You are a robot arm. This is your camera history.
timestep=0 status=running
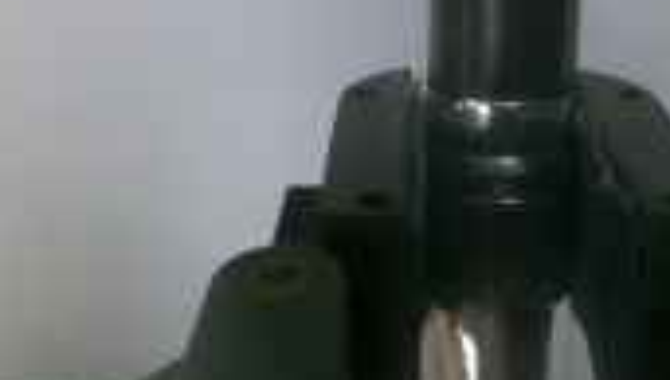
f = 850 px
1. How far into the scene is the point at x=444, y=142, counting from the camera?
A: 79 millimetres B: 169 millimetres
A
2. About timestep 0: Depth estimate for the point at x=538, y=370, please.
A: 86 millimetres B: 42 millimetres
A
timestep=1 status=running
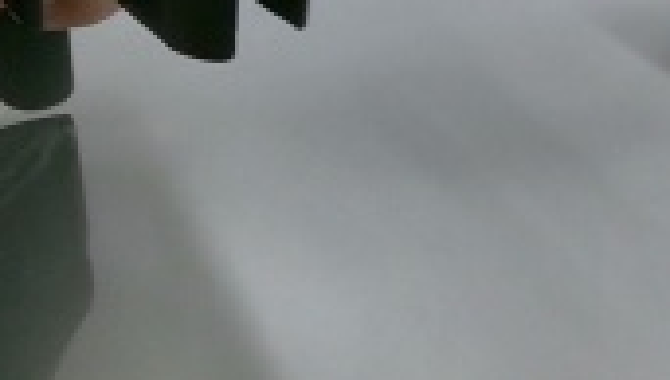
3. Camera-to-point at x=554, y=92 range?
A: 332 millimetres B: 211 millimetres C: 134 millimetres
A
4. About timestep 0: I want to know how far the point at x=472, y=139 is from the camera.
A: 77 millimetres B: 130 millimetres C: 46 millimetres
A
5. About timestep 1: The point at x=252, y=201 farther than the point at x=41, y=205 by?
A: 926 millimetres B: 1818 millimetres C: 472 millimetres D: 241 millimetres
D
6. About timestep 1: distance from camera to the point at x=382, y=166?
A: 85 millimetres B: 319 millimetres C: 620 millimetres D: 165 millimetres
B
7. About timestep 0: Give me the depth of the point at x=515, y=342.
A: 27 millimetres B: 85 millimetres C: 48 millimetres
B
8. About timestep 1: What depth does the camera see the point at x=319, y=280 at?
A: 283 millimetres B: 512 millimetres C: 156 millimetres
A
